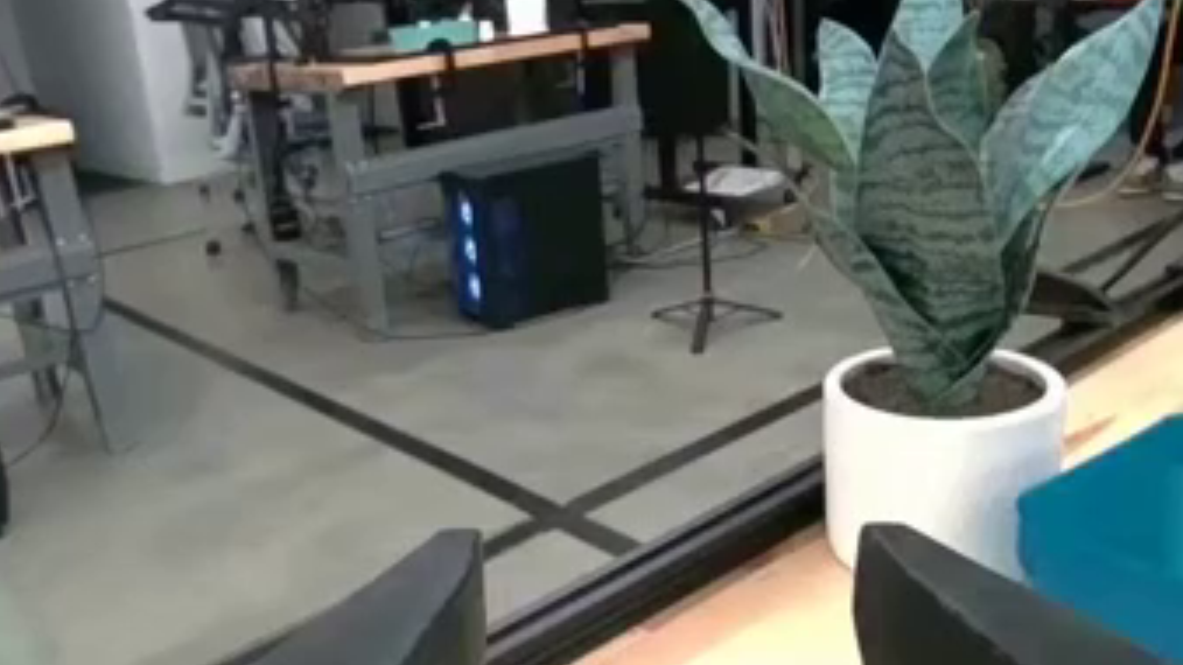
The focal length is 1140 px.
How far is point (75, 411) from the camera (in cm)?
323.8
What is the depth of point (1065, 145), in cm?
41.4
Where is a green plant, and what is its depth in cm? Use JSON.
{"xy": [939, 173], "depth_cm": 38.0}
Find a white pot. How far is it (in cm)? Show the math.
Location: (932, 474)
Endpoints: (824, 465), (1062, 465)
Apparent size = 1062 - 824 = 238 px
Real size: about 9.2 cm
Depth = focal length * real size / apparent size = 1140 * 9.2 / 238 = 44.1 cm
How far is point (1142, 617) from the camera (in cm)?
35.0
